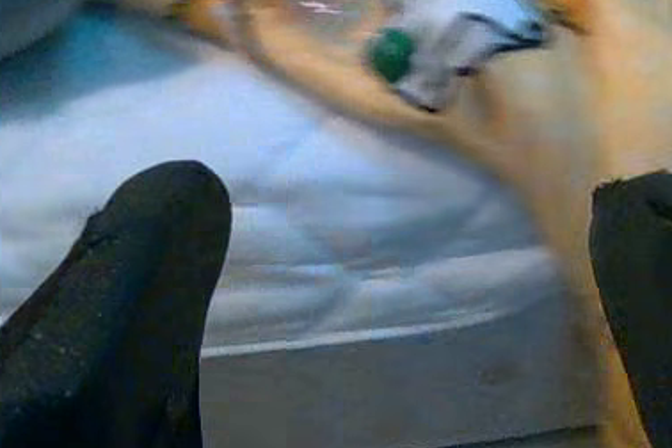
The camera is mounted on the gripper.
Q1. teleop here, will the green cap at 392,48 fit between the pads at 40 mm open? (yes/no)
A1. yes

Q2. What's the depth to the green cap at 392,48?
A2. approximately 418 mm

